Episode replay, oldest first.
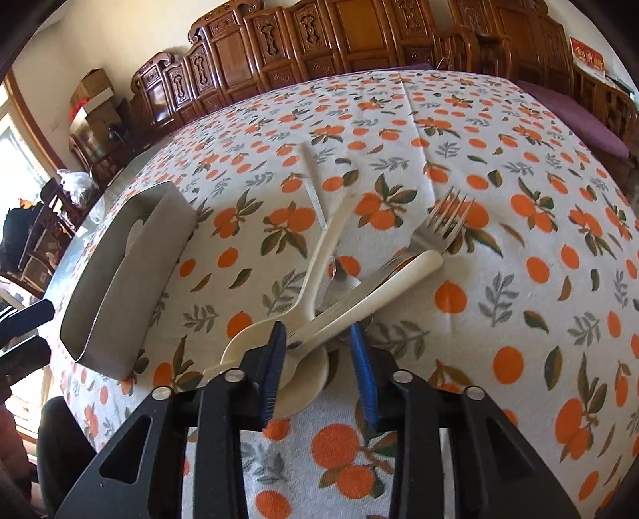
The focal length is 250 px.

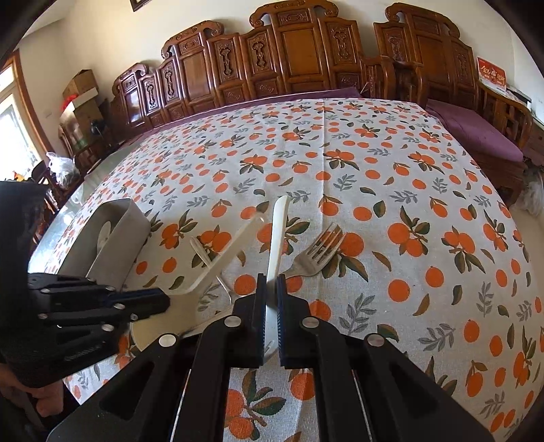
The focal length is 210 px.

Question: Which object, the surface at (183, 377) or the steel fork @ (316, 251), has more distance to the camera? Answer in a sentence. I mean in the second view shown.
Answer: The steel fork @ (316, 251) is the farther one.

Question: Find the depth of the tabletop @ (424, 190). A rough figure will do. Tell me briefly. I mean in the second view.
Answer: Close to 21 centimeters.

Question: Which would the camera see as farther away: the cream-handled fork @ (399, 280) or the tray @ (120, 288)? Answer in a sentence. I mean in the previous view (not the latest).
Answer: The more distant is the tray.

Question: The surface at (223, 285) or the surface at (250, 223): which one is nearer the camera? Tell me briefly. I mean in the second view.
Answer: Looks like the surface at (223, 285).

